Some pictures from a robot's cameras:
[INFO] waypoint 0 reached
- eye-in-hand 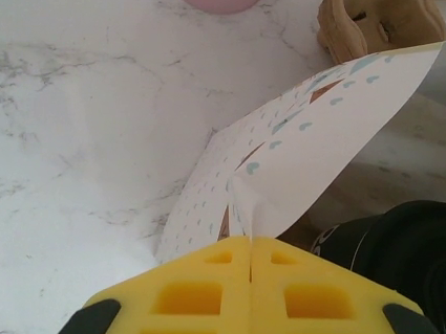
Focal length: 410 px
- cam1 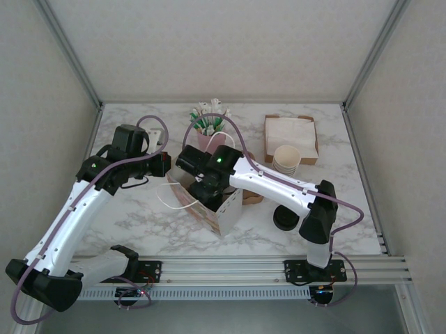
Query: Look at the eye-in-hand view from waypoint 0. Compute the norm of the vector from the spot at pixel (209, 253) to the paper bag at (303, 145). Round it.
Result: 6 cm
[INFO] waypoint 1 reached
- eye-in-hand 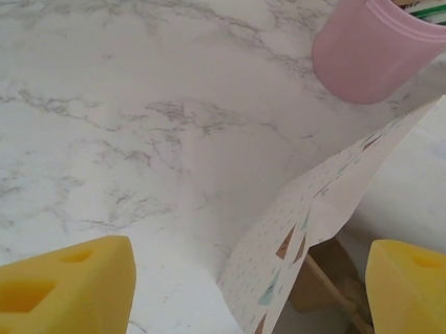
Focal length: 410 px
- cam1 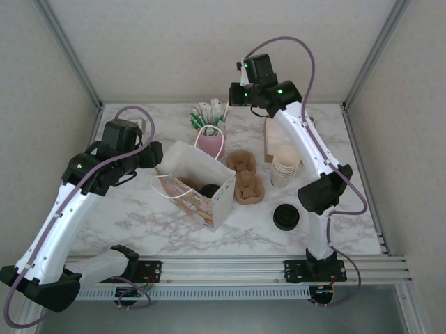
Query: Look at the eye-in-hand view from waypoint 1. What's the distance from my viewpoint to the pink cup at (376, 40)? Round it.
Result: 32 cm
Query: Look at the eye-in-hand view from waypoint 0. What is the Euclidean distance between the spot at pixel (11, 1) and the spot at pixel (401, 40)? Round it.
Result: 34 cm
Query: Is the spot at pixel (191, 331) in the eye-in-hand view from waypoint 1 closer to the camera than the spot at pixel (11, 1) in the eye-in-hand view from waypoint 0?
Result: No
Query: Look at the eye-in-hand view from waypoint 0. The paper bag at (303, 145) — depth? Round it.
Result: 13 cm
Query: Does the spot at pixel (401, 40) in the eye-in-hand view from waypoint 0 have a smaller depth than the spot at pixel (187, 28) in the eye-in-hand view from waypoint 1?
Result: Yes
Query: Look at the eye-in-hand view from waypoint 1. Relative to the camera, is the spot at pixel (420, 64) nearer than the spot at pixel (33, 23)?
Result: Yes
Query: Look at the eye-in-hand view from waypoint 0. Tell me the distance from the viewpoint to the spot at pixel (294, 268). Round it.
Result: 8 cm
